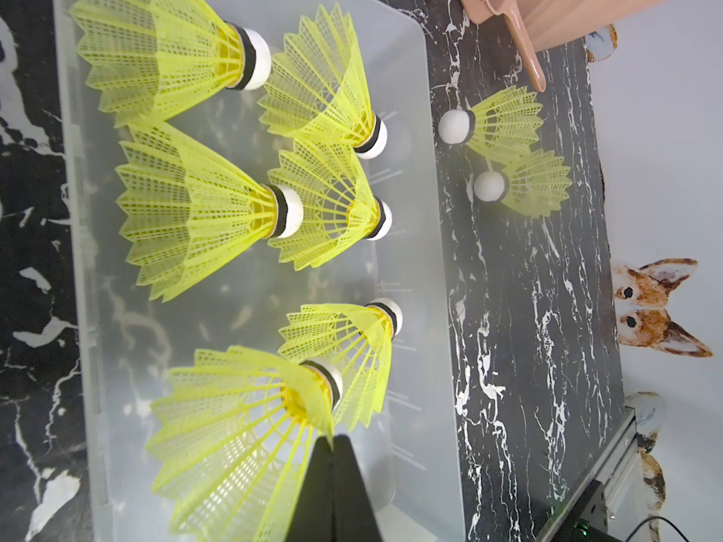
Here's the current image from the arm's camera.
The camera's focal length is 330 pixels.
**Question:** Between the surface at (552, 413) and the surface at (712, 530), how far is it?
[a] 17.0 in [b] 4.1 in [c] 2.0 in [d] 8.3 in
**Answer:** a

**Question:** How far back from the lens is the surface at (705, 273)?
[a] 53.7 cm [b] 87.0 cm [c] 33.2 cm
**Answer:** a

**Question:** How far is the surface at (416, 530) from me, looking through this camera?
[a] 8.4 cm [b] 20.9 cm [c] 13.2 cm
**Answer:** b

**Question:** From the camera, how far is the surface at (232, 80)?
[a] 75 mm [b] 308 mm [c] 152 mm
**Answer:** c

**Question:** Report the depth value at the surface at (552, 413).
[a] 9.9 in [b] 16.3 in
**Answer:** b

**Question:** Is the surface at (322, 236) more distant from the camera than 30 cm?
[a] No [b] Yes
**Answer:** a

